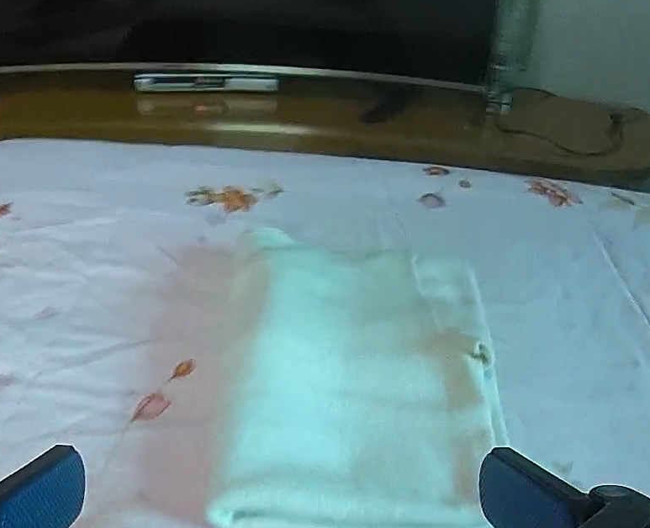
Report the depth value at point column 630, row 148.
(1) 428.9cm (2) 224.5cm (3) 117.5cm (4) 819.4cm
(3) 117.5cm
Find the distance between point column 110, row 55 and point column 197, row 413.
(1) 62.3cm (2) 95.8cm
(2) 95.8cm
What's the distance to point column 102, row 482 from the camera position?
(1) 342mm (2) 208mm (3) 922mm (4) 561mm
(1) 342mm
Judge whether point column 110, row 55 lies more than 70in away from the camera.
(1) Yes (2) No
(2) No
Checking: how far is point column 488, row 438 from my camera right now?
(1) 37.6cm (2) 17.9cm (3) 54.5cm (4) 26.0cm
(1) 37.6cm
